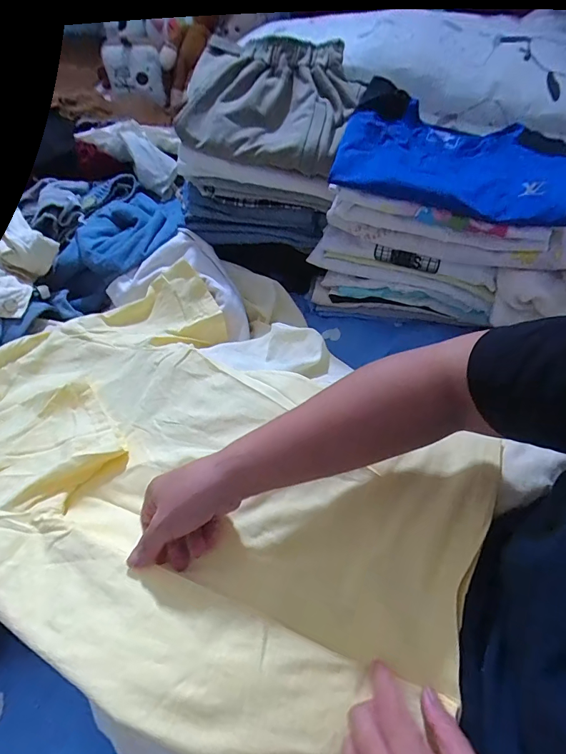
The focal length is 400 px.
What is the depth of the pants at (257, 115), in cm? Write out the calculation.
Endpoints: (178, 113), (353, 111)
Physical size ≈ 25.2 cm
Size in pixels = √((353 - 178)² + (113 - 111)²) = 175 px
Distance from the camera = focal length · physical size / size in pixels = 400 · 25.2 / 175 = 57.6 cm
